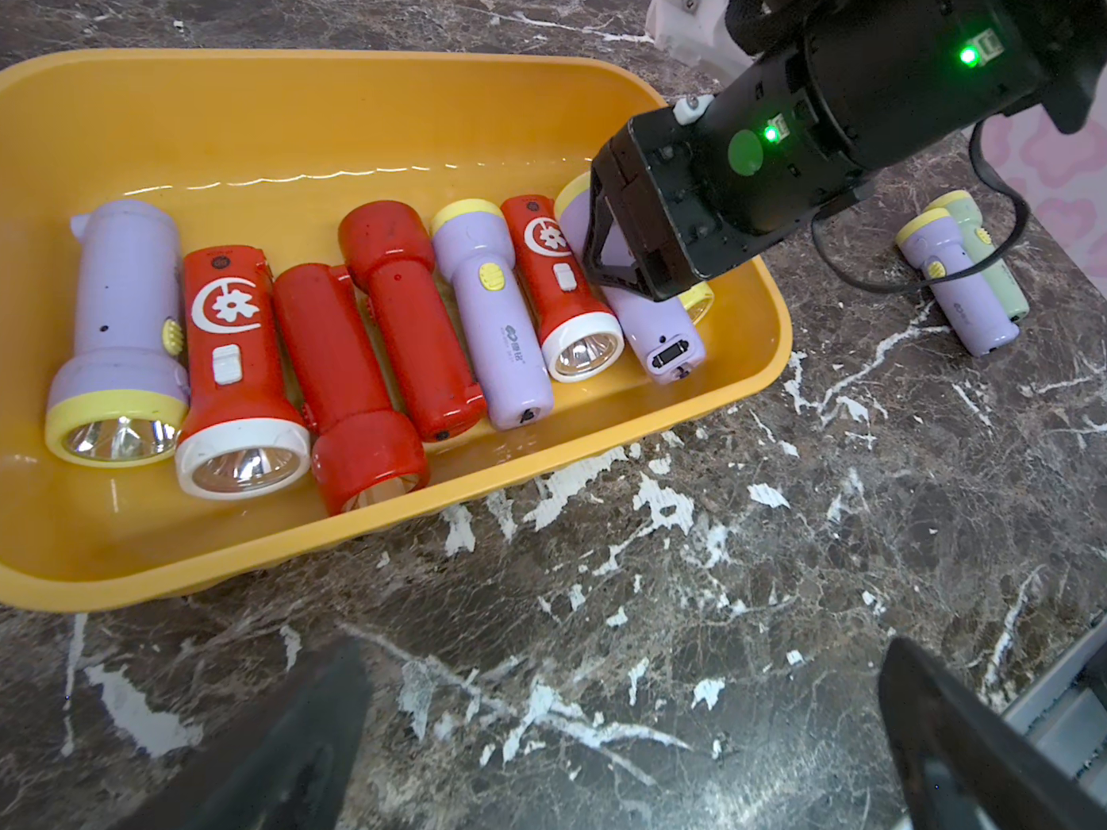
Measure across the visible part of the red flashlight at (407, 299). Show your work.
Real span ~ 12.3 cm
Endpoints: (370, 203), (459, 433)
Apparent span = sqrt((459 - 370)**2 + (433 - 203)**2) = 247 px
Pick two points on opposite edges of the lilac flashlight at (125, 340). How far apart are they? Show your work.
Real span ~ 12.2 cm
Endpoints: (109, 467), (143, 202)
Apparent span = sqrt((143 - 109)**2 + (467 - 202)**2) = 267 px
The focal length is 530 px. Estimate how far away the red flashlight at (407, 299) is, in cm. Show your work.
Distance from the camera = focal length * real span / apparent span = 530 * 12.3 / 247 = 26.4 cm
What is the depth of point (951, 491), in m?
0.371
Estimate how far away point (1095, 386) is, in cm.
47.8
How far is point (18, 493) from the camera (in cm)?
18.8
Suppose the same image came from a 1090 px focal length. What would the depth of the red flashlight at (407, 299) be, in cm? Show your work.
Distance from the camera = focal length * real span / apparent span = 1090 * 12.3 / 247 = 54.3 cm
